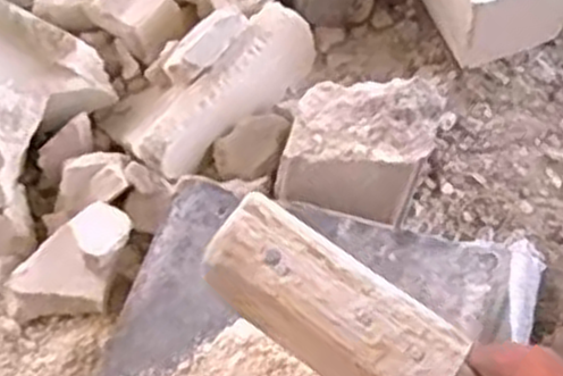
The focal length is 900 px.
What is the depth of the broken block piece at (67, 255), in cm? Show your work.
Edges: (20, 322), (129, 219)
Physical size ≈ 11.2 cm
Apparent size = sqrt((129 - 20)^2 + (322 - 219)^2) = 150 px
Depth = focal length * physical size / apparent size = 900 * 11.2 / 150 = 67.2 cm
